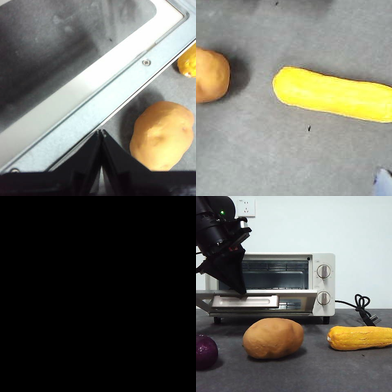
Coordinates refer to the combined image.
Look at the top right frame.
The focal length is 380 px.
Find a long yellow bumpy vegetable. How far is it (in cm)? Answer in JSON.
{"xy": [342, 94], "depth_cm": 35.7}
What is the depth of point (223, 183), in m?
0.405
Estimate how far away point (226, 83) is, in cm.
41.3
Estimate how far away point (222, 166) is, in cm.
41.1
